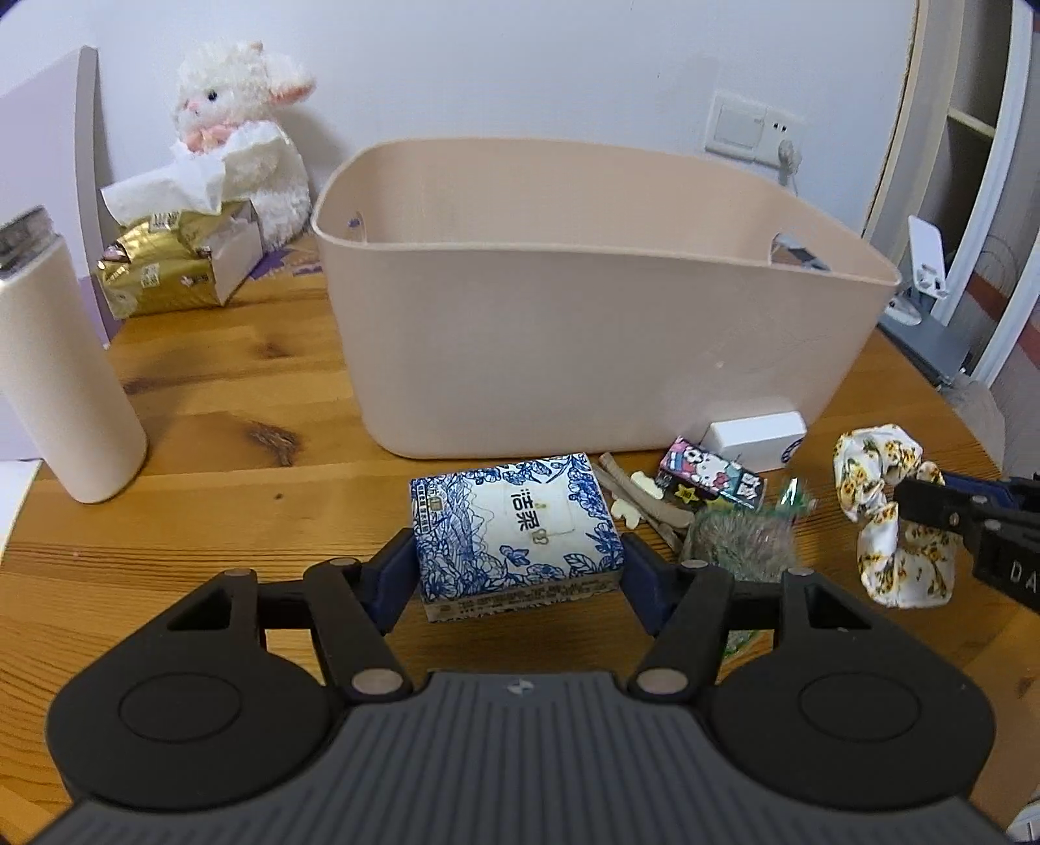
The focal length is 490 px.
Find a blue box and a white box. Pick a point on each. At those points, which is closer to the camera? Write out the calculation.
Blue box: at (511, 535), depth ≈ 14.0 cm
White box: at (760, 444), depth ≈ 22.5 cm
Comparison: 14.0 < 22.5
Answer: blue box
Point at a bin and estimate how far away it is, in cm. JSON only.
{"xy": [525, 298], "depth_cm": 16.2}
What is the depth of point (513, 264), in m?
0.15
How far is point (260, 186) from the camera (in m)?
0.37
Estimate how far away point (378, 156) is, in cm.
26.6
